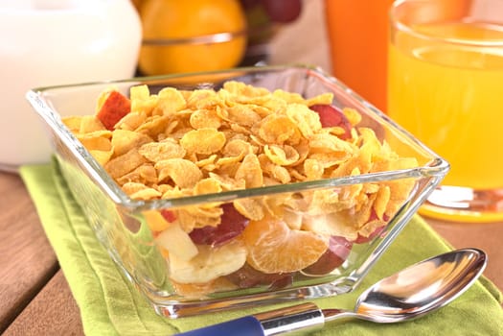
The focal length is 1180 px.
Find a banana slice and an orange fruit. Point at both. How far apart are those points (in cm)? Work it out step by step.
Banana slice: pixel (208, 263), depth ≈ 41.6 cm
Orange fruit: pixel (281, 247), depth ≈ 41.8 cm
Difference across the image ≈ 2.6 cm
Depth difference = 41.8 - 41.6 = 0.2 cm
Distance = sqrt(difference across the image^2 + depth difference^2) = sqrt(2.6^2 + 0.2^2) = 2.6 cm
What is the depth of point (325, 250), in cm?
42.8
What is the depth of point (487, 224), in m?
0.520
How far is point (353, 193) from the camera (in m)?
0.418
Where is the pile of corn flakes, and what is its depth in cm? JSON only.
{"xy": [245, 156], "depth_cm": 43.6}
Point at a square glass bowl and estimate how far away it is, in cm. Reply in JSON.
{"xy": [234, 258], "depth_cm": 41.7}
